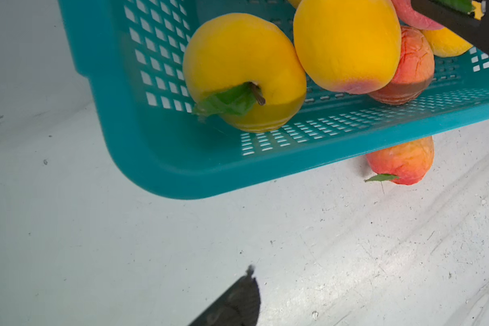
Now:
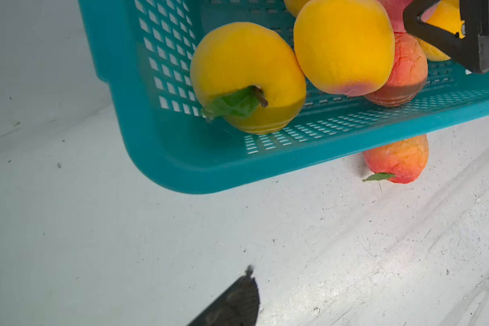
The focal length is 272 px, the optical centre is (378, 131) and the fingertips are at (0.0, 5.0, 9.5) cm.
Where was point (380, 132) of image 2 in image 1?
[384, 133]
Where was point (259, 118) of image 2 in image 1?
[256, 116]
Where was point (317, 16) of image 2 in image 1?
[318, 8]
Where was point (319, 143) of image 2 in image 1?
[320, 144]
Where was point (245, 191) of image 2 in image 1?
[241, 192]
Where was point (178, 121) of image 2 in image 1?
[167, 120]
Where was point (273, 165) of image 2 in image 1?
[271, 168]
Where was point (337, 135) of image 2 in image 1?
[339, 136]
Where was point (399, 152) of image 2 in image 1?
[403, 153]
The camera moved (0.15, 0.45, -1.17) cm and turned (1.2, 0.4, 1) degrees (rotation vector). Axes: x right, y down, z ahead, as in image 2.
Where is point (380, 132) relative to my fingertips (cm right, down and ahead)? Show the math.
Match in image 1: (384, 133)
Lens distortion: small
With the camera's turn undone = (384, 133) rotated by (-1.2, -0.4, -1) degrees = (382, 139)
Parallax in y = 139 - 132 = 7 px, too small to triangulate
Estimated depth: about 19.1 cm
Right of the camera = (x - centre x) * depth / focal length = (380 - 378) * 19.1 / 272 = 0.1 cm
Down from the camera = (y - centre y) * depth / focal length = (132 - 131) * 19.1 / 272 = 0.1 cm
From the fingertips = (right, down, depth) - fingertips = (0.1, 0.1, 19.1) - (0.0, 5.0, 9.5) = (0.1, -4.9, 9.6) cm
Between the fingers? no
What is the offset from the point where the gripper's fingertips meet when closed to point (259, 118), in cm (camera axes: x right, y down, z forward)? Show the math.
Match in image 1: (256, 116)
Lens distortion: small
With the camera's turn undone = (256, 116) rotated by (-1.2, -0.4, -1) degrees = (254, 124)
Parallax in y = 124 - 118 = 6 px, too small to triangulate
Estimated depth: about 20.0 cm
Right of the camera = (x - centre x) * depth / focal length = (259 - 378) * 20.0 / 272 = -8.8 cm
Down from the camera = (y - centre y) * depth / focal length = (118 - 131) * 20.0 / 272 = -1.0 cm
From the fingertips = (right, down, depth) - fingertips = (-8.8, -1.0, 20.0) - (0.0, 5.0, 9.5) = (-8.8, -6.0, 10.5) cm
Between the fingers? no
